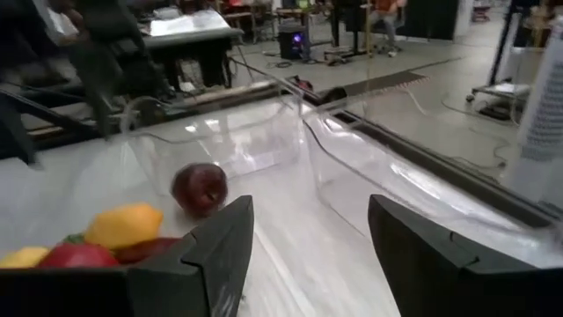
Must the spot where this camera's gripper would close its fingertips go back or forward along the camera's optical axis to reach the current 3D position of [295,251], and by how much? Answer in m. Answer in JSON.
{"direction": "forward", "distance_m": 0.209}

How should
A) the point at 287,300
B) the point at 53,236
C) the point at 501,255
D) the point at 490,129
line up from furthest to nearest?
the point at 490,129, the point at 53,236, the point at 287,300, the point at 501,255

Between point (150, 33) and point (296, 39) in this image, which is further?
point (296, 39)

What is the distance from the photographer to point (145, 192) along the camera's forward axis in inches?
17.43

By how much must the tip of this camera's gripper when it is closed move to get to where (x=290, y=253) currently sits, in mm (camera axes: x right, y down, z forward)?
(-2, 83, 207)

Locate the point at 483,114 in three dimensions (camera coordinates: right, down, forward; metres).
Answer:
(1.780, -0.413, 2.524)

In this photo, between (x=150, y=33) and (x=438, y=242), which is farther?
(x=150, y=33)

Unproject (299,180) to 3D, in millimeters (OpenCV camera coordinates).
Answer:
(25, 31, 433)

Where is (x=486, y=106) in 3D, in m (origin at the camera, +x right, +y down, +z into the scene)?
(1.886, -0.497, 2.638)

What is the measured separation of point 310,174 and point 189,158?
0.596ft

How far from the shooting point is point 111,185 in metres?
0.461

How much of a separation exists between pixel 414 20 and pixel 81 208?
535.2cm

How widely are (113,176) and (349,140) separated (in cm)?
41.6

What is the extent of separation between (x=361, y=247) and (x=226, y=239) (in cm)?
26.8

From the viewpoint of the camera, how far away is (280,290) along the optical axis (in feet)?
0.917

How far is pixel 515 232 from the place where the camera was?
11.79 inches

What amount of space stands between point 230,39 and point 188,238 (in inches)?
42.21

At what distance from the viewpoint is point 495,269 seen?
0.056 meters

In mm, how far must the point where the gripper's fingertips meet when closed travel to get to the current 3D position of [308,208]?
272

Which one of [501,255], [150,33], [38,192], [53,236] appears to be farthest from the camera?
[150,33]

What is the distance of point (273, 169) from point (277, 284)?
214 millimetres

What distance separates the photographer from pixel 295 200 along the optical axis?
1.294ft

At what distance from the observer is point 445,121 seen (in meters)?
2.476

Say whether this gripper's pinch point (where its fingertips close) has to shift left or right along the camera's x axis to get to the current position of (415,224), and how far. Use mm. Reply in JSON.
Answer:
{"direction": "right", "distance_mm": 26}

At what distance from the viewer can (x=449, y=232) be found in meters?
0.074

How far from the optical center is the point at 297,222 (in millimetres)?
356

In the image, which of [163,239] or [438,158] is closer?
[163,239]
